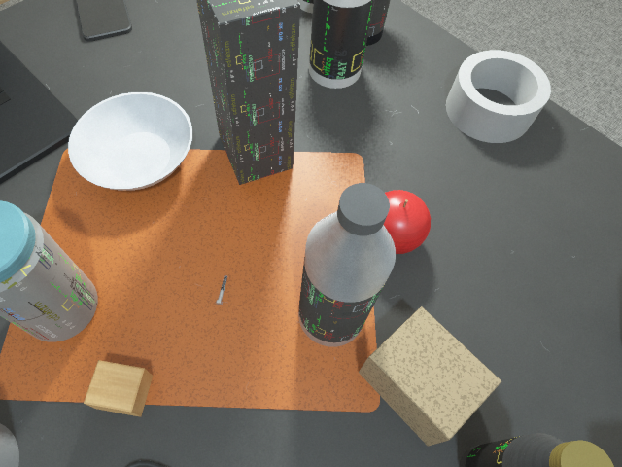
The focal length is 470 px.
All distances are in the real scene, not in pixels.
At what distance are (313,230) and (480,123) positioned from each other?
319mm

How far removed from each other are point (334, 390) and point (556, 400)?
19.9 centimetres

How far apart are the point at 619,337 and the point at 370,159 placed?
304 mm

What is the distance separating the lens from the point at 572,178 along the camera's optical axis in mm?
562

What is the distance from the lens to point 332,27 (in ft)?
1.75

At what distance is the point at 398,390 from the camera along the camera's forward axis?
381 millimetres

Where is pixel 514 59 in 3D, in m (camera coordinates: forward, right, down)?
(0.581, 0.241, -0.207)

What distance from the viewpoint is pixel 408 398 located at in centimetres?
37.4

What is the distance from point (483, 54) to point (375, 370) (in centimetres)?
40.8

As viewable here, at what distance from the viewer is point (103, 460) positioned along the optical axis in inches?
15.29

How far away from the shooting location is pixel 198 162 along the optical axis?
54.1 cm

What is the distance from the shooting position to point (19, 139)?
0.53m

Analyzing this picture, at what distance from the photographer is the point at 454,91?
57.5 cm

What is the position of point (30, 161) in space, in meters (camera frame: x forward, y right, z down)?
(0.521, -0.325, -0.083)

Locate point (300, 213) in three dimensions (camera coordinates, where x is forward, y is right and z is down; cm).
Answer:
(51.6, -1.2, -2.2)

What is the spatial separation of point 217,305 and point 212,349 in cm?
4.5

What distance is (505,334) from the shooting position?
467 mm
